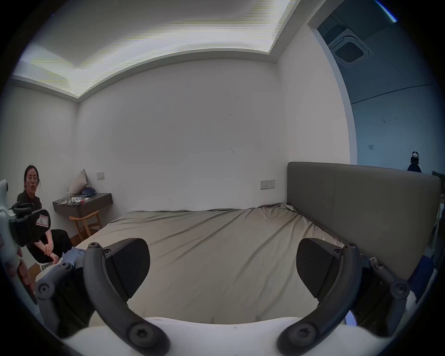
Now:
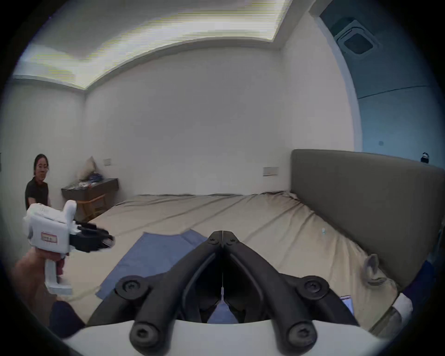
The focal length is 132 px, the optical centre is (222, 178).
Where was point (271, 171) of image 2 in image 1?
[268, 184]
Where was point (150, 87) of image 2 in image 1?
[144, 98]
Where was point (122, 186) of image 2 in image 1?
[116, 202]
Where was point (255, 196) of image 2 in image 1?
[254, 210]
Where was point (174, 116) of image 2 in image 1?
[169, 130]
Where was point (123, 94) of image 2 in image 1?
[117, 104]
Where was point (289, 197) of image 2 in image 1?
[286, 208]
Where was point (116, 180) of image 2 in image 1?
[110, 195]
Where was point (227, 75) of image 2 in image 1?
[223, 88]
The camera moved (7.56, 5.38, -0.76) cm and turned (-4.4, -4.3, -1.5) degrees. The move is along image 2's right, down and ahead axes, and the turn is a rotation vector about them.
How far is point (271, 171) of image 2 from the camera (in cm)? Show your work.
Match in image 1: (268, 184)
Lens distortion: small
Corrected for the turn = (268, 184) rotated by (4.4, 4.3, 1.5) degrees = (279, 175)
Parallax in x = 279 - 271 = 8 px, too small to triangulate
Depth: about 140.5 cm
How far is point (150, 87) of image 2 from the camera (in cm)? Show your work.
Match in image 1: (144, 98)
Lens distortion: too large to triangulate
Depth: about 121.0 cm
